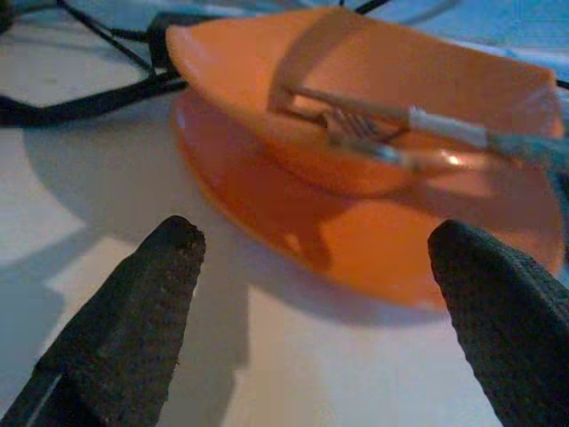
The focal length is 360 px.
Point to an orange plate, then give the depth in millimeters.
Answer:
(356, 249), 160 millimeters

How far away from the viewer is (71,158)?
197 millimetres

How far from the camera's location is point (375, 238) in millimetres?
168

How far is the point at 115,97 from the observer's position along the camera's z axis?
223 millimetres

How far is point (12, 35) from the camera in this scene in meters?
0.31

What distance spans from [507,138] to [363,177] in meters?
0.06

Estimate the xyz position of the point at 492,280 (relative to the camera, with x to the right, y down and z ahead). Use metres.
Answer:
(0.042, 0.013, 0.074)

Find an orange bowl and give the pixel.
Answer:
(374,96)

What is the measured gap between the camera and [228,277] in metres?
0.15

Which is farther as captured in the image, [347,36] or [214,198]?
[347,36]

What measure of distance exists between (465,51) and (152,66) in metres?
0.23

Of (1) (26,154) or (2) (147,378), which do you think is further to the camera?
(1) (26,154)

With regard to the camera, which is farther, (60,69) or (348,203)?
(60,69)

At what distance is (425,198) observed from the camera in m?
0.20

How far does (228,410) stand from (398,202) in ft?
0.42

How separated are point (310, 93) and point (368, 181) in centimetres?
9.0

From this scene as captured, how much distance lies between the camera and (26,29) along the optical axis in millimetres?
316

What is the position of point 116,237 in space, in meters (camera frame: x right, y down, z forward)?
(-0.076, 0.009, 0.160)

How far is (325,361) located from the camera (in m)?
0.13

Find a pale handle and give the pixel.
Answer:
[444, 130]
